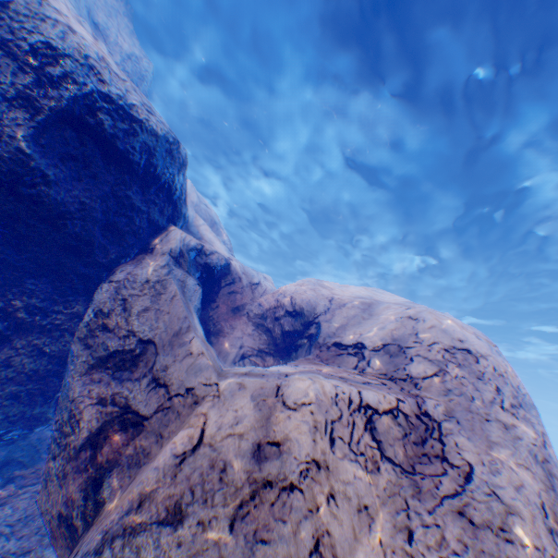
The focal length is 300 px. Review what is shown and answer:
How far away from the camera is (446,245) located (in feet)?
46.0

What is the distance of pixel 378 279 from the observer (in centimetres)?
1948

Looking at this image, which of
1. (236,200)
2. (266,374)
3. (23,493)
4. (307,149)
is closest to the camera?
(266,374)

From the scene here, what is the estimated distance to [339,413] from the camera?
2.80m

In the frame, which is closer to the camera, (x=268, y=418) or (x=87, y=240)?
(x=268, y=418)

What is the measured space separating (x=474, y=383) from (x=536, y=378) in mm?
32036

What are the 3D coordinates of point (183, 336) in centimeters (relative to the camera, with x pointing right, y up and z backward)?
(-122, -74, -379)

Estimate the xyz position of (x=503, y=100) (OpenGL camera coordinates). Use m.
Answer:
(6.02, 4.77, -7.89)

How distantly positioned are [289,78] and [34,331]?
9.51 m

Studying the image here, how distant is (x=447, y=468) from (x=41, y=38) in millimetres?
6059

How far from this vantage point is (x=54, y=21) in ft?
11.4

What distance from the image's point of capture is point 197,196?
340 inches

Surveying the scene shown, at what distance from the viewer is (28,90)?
329 centimetres

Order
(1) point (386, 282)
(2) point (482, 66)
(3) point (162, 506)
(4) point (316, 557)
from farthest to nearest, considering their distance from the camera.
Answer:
(1) point (386, 282), (2) point (482, 66), (3) point (162, 506), (4) point (316, 557)

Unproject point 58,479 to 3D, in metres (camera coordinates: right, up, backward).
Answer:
(-2.30, -2.09, -3.09)

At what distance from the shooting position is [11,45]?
3.24m

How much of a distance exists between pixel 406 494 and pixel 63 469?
3.41 meters

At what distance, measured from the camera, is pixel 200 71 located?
403 inches

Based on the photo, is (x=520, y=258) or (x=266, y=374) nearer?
(x=266, y=374)

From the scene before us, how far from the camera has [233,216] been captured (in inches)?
726

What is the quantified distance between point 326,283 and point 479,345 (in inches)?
127

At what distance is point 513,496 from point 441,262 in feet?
48.6

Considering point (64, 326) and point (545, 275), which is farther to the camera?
point (545, 275)
